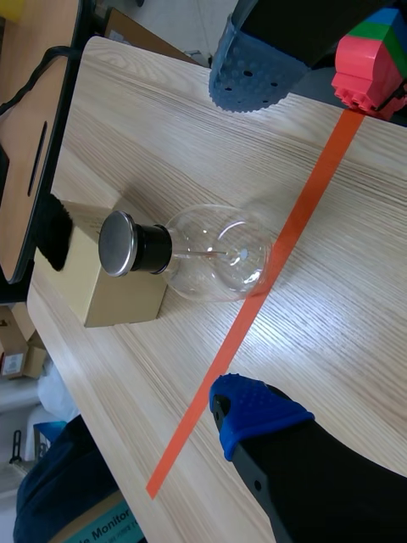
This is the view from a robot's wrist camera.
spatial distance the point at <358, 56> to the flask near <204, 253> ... 187 millimeters
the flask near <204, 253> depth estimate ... 285 millimeters
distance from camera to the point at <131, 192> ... 491 millimeters
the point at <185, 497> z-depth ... 417 millimeters
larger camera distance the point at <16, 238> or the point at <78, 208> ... the point at <16, 238>
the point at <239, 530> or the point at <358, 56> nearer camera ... the point at <358, 56>
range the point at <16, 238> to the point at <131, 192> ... 476 millimeters
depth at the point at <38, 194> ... 725 millimeters
